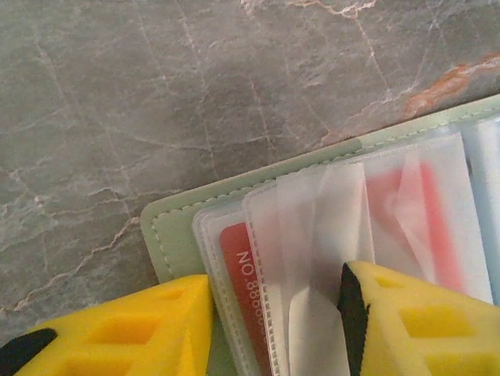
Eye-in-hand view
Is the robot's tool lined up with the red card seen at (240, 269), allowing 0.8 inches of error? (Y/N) Y
